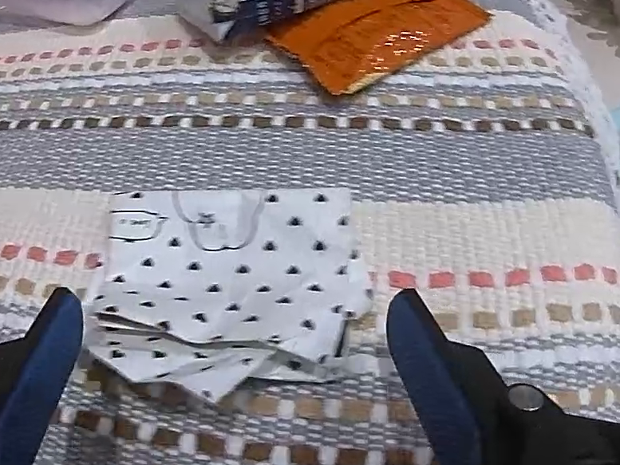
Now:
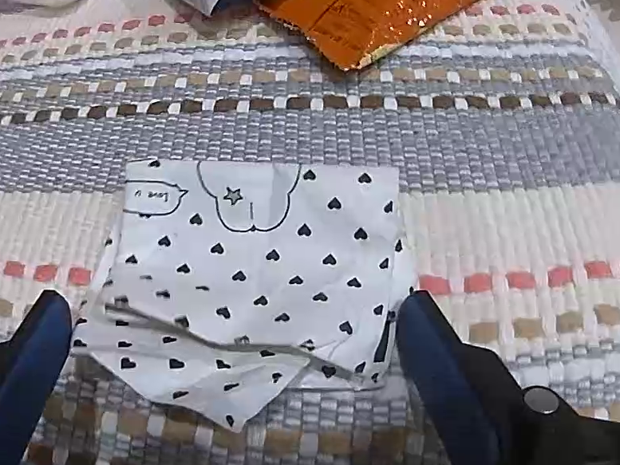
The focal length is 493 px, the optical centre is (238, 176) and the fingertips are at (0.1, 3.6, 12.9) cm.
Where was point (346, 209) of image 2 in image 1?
[306, 225]
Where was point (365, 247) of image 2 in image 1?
[323, 257]
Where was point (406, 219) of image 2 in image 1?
[379, 226]
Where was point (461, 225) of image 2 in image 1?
[430, 231]
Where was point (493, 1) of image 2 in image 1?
[477, 36]
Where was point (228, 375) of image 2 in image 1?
[205, 362]
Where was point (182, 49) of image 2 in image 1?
[194, 70]
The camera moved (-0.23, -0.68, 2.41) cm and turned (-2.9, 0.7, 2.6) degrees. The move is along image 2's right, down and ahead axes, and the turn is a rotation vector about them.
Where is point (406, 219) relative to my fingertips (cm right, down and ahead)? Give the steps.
In image 1: (379, 226)
Lens distortion: small
Without the rotation = (379, 226) rotated by (2.9, -0.7, -2.6) degrees = (374, 195)
Shift in x = 374 - 406 = -32 px
Pixels from centre = 374 - 238 = 136 px
Depth = (focal length * move right - pixels from centre * move ahead) / shift = (493 * (-0.23) - 136 * 2.41) / (-32) = (-113.39 - 327.76) / (-32) = -441.15 / (-32) = 13.8 cm
Right of the camera ~ 4.9 cm
Down from the camera ~ 1.3 cm
From the fingertips = (right, down, depth) - fingertips = (4.9, 1.3, 13.8) - (0.1, 3.6, 12.9) = (4.8, -2.3, 0.9) cm
Between the fingers? no
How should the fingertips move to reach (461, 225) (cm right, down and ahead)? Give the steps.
In image 1: (430, 231)
Lens distortion: too large to triangulate
Estimated depth ~ 13.2 cm
Right of the camera ~ 6.5 cm
Down from the camera ~ 1.4 cm
From the fingertips = (right, down, depth) - fingertips = (6.5, 1.4, 13.2) - (0.1, 3.6, 12.9) = (6.4, -2.2, 0.3) cm
Between the fingers? no
